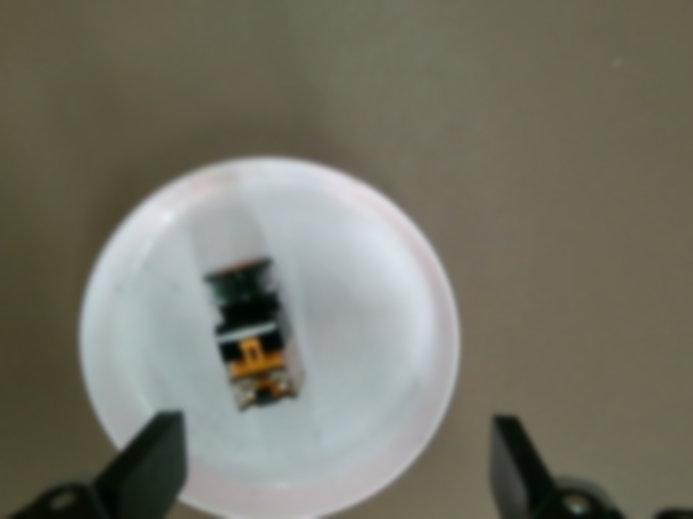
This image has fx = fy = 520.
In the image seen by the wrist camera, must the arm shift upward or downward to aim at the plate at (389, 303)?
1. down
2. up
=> 2.
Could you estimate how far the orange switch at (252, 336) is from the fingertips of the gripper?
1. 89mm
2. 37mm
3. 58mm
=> 1.
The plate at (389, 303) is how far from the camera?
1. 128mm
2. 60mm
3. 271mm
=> 3.
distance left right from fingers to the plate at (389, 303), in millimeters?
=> right by 18mm
